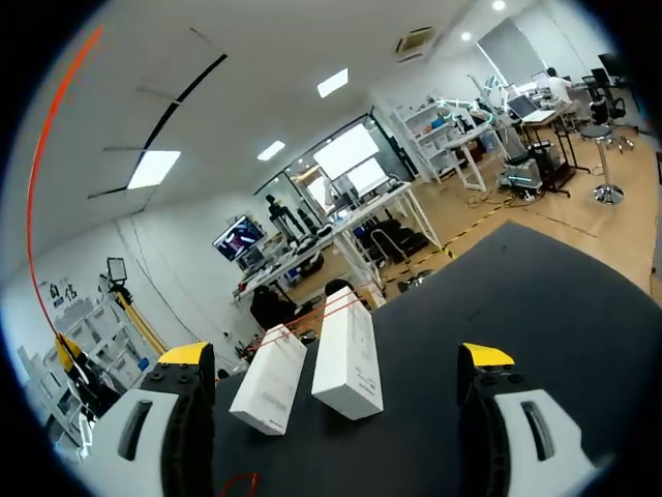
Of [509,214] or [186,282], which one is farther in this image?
[186,282]

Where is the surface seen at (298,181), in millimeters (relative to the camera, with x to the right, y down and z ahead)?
(-1005, -1892, 5499)

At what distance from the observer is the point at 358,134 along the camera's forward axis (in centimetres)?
196.1

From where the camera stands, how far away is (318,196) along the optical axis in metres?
5.524

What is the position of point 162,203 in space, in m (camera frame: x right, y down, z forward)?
(-2.847, -0.818, 2.672)

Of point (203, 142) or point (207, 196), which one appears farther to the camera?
point (207, 196)

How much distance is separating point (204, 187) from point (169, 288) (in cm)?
226.6

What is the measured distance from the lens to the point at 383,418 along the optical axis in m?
0.268

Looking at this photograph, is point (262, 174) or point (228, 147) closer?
point (228, 147)

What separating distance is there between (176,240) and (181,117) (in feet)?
6.321

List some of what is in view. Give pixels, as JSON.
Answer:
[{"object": "red strand", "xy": [30, 197]}]

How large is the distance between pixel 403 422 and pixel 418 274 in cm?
176.0

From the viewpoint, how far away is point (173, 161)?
1981mm

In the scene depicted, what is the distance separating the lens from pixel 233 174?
412.2 centimetres

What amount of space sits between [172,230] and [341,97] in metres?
4.063

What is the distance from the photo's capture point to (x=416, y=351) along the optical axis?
1.162 feet

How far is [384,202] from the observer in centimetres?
185.0

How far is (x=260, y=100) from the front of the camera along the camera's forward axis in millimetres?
2235
